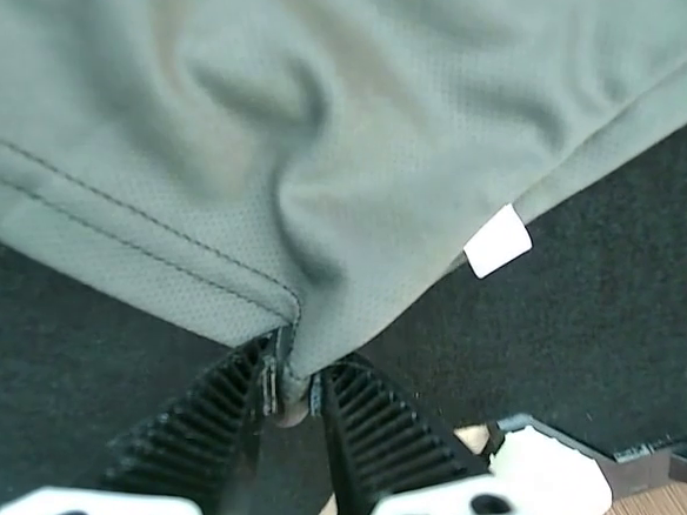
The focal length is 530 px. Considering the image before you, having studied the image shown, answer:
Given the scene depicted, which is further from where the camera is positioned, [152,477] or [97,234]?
[97,234]

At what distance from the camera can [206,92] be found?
0.460ft

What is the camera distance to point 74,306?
155 mm

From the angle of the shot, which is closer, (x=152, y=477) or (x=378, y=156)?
(x=152, y=477)

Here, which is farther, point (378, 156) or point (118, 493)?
point (378, 156)

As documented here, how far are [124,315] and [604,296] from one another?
151 mm

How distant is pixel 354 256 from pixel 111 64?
0.08m

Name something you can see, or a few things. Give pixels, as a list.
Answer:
- small white tag (497,243)
- grey mesh-fabric shirt (367,138)

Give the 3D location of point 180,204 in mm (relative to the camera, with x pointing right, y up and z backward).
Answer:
(-44, 14, -145)

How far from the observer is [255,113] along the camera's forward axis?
14.5 cm

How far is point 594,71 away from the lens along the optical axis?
15.3 cm

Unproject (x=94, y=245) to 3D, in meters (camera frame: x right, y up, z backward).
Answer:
(-0.067, 0.003, -0.146)

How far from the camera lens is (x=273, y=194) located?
0.15m

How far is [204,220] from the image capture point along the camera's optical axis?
0.15 m

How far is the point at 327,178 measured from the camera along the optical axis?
146 mm

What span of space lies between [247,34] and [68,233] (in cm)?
7.1

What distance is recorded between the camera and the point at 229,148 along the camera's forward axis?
14.6 cm

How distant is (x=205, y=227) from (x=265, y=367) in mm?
43
